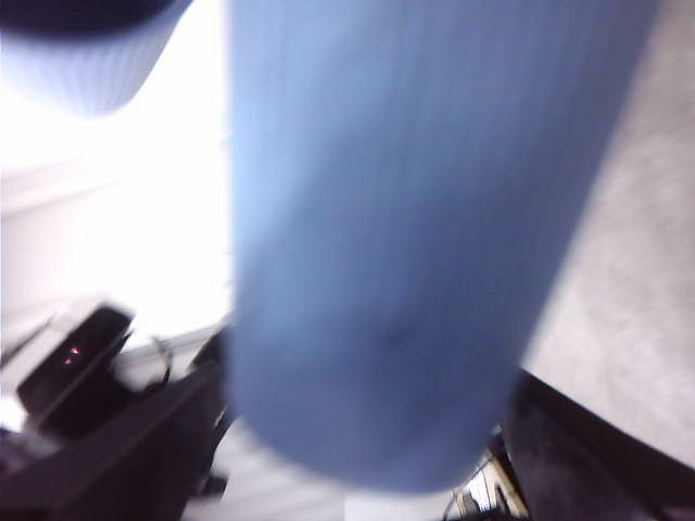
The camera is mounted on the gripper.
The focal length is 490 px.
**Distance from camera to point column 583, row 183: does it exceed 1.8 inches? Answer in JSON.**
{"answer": true}

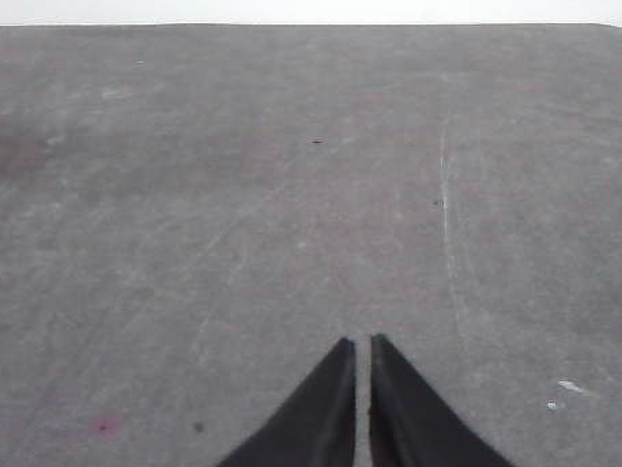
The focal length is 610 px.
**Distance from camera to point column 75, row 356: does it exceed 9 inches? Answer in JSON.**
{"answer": true}

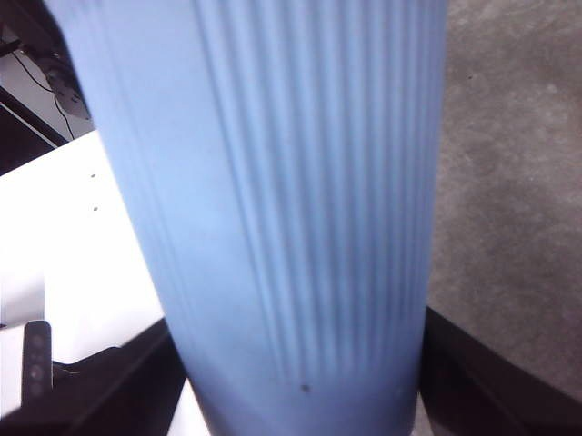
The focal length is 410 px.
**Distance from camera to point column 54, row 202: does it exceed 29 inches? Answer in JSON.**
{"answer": false}

